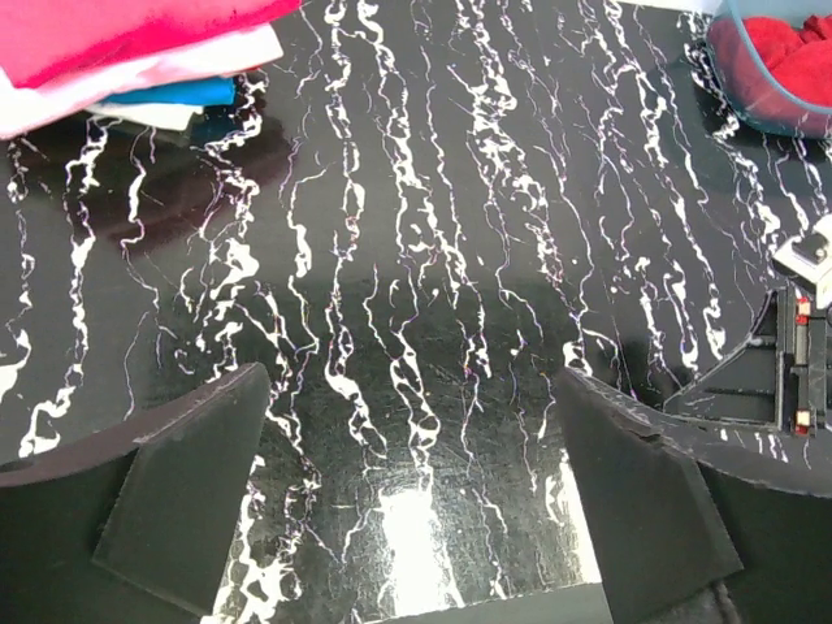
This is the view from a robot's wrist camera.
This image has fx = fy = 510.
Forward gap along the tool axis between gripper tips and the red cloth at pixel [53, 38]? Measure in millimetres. 262 mm.
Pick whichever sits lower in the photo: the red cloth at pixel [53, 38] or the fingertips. The fingertips are lower in the photo.
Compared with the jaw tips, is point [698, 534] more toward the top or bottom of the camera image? Point [698, 534] is nearer the bottom of the camera image than the jaw tips.
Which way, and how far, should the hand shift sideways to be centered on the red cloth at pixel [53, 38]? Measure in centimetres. Looks like 23 cm left.
